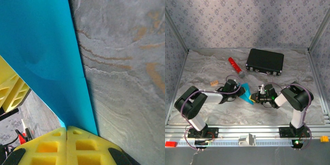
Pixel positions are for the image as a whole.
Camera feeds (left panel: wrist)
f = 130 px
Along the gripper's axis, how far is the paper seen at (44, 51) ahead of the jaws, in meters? About 0.017 m.
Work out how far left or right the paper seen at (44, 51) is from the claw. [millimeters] 14 mm left.
